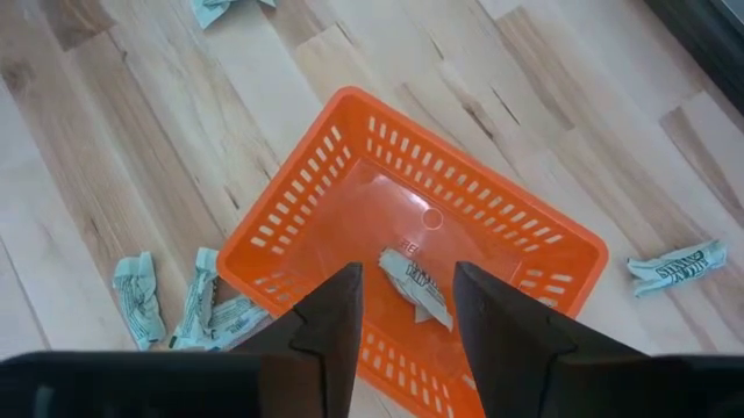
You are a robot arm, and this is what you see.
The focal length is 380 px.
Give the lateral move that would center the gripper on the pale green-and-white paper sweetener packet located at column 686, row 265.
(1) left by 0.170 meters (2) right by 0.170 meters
(2)
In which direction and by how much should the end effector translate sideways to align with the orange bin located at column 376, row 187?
Left by 0.009 meters
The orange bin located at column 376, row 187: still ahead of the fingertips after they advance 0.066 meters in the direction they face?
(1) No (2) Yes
(2)
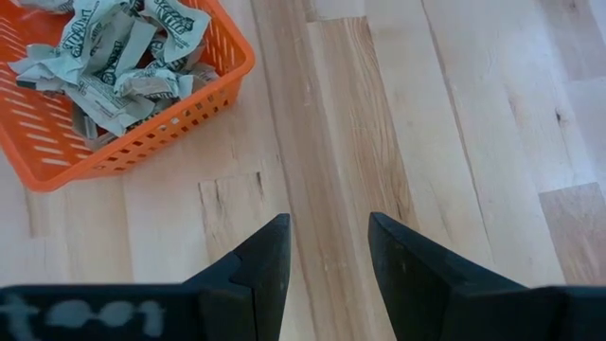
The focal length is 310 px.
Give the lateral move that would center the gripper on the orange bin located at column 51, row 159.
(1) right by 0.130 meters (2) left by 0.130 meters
(2)
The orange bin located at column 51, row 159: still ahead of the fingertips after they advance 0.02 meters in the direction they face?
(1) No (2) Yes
(2)
